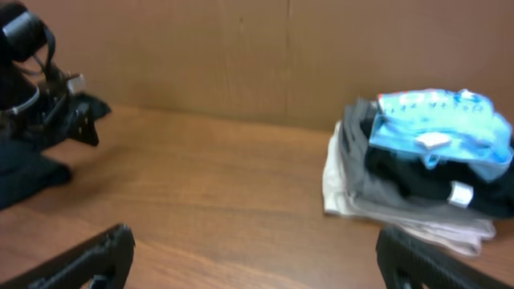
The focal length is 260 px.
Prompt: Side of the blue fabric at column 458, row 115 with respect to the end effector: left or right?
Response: right

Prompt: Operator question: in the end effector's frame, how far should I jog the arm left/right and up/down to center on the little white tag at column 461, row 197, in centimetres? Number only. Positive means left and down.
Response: [-31.7, 16.9]

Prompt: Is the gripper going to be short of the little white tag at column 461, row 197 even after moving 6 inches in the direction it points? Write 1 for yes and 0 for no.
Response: 1

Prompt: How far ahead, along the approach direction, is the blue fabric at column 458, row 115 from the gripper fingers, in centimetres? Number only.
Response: 31.4

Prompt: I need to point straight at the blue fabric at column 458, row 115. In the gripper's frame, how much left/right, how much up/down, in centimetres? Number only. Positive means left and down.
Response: [-31.4, 5.5]

